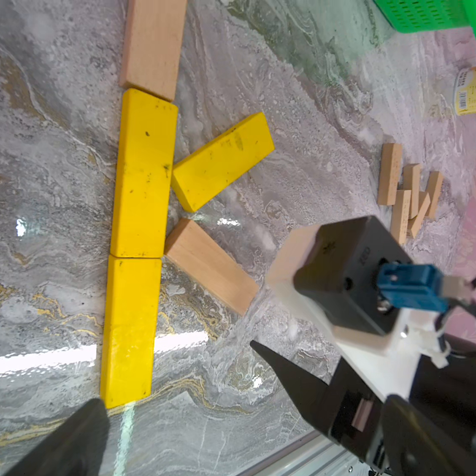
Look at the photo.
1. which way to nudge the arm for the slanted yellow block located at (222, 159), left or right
left
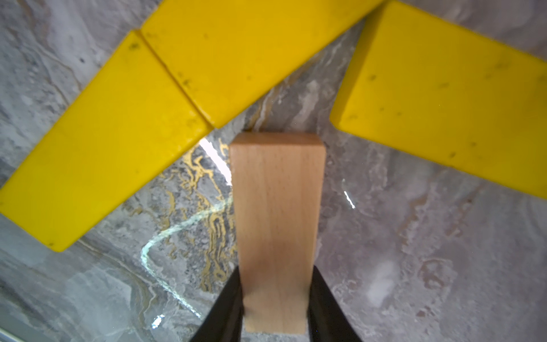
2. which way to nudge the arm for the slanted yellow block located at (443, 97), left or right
right
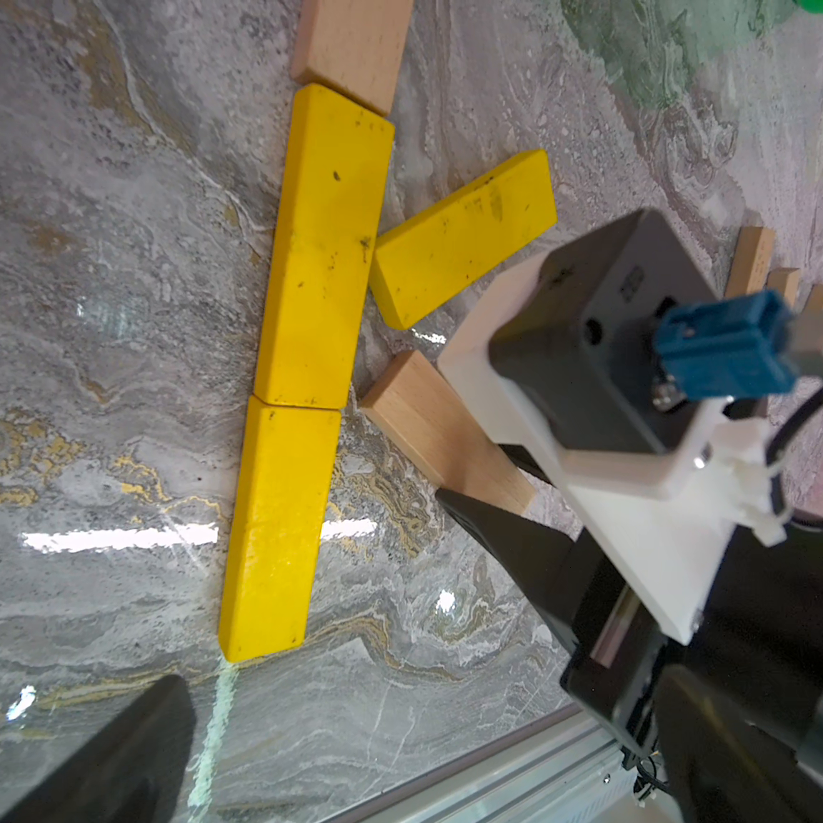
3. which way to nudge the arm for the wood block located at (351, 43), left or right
left
